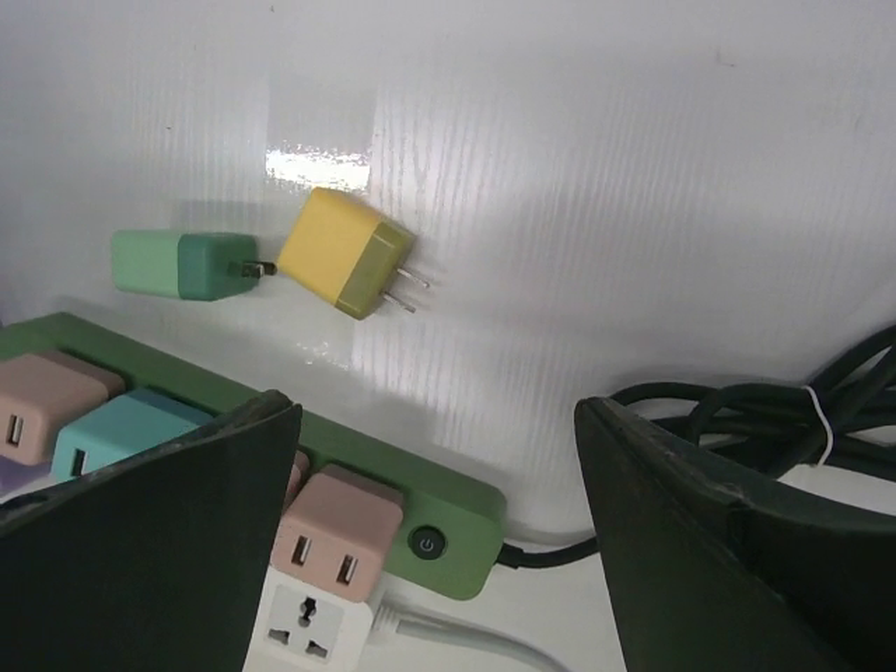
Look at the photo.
The yellow plug seen at <343, 252> is fixed in place; which horizontal direction should the teal plug seen at <193, 266> be shifted to reach it?
Answer: Right.
If the gripper moves 3 cm straight forward, do its fingertips overshoot the position level with the teal plug seen at <193, 266>? Write 1 for yes and 0 for no.
Answer: 0
